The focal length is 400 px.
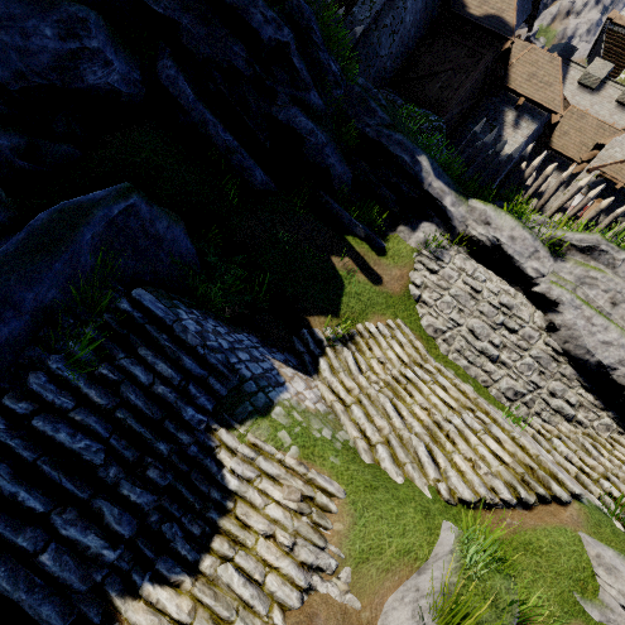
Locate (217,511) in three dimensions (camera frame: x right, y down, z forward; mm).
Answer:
(-1274, 2665, 5249)

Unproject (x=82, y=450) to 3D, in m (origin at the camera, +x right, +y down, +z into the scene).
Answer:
(-2.80, 1.67, 4.65)

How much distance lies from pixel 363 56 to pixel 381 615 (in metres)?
17.8

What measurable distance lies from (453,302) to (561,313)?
2.72 m

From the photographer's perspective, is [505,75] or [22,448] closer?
[22,448]

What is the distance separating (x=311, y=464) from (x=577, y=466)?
6969 mm

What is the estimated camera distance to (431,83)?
60.0 ft

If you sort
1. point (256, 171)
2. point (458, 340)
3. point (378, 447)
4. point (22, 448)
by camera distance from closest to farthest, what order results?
point (22, 448)
point (378, 447)
point (256, 171)
point (458, 340)

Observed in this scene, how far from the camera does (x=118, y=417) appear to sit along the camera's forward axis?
17.0ft

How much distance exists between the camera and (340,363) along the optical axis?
956 cm

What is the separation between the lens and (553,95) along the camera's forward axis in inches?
777

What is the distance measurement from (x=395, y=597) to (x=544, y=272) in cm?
980

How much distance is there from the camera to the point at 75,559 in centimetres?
423

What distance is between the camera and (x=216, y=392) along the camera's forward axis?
634cm

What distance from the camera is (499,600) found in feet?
17.0

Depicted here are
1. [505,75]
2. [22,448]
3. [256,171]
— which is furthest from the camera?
[505,75]

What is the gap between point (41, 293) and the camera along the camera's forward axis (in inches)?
213

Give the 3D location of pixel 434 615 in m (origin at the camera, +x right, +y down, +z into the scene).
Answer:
(1.38, 3.47, 4.69)

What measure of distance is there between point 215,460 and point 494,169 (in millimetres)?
13657

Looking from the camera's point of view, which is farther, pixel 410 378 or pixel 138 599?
pixel 410 378

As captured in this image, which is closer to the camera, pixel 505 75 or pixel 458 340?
pixel 458 340

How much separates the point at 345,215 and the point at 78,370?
9.01 metres

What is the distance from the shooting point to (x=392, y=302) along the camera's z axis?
39.1 feet
